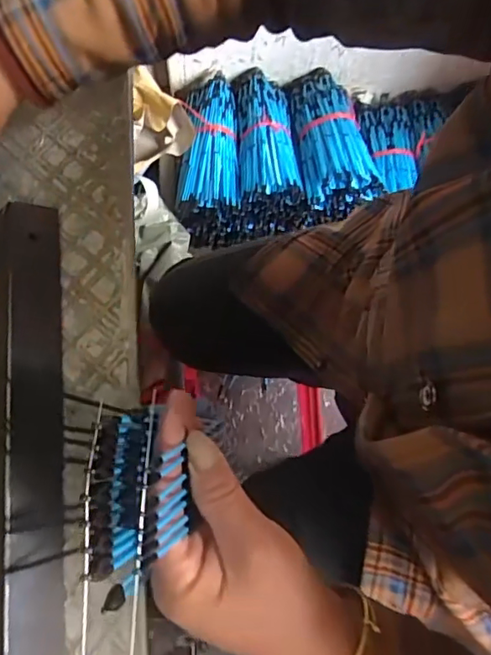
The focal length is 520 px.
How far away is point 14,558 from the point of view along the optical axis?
0.304 m

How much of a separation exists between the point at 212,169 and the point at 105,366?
70.0 cm

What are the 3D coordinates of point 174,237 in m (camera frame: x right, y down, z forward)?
(-0.134, -0.175, 0.963)

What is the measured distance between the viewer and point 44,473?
31.3cm

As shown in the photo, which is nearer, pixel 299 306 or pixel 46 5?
pixel 46 5

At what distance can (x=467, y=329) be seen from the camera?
0.254 metres

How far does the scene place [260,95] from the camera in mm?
990

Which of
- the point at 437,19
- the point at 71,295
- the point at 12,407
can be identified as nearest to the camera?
the point at 437,19

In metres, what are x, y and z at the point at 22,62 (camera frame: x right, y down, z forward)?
(-0.126, -0.149, 0.266)

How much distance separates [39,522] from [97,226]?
7.39 inches

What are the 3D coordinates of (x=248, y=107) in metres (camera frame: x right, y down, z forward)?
(0.005, -0.443, 0.995)

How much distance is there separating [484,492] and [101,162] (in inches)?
12.14

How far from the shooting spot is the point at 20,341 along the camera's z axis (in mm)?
330

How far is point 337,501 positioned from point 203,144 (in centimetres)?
67.9

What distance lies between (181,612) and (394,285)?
0.202 metres

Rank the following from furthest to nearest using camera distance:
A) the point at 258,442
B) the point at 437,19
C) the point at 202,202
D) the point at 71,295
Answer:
the point at 258,442 > the point at 202,202 > the point at 71,295 > the point at 437,19

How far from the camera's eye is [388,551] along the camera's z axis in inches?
18.90

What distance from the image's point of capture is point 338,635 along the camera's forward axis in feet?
0.889

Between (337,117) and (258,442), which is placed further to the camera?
(258,442)

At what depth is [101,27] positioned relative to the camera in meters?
0.274

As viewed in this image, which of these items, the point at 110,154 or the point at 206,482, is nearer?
the point at 206,482

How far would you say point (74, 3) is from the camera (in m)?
0.262

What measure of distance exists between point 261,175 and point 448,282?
28.86 inches
